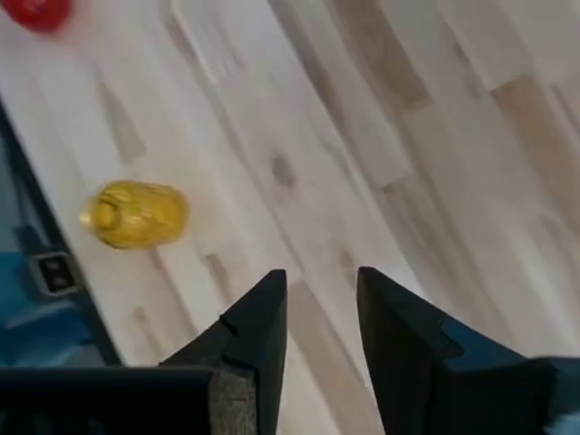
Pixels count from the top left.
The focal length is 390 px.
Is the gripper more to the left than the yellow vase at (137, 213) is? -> nope
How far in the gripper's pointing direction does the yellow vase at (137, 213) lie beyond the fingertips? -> 8.3in
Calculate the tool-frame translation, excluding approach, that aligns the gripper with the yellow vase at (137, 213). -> left: 5.3in, down: 2.2in
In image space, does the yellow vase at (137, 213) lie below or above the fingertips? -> above
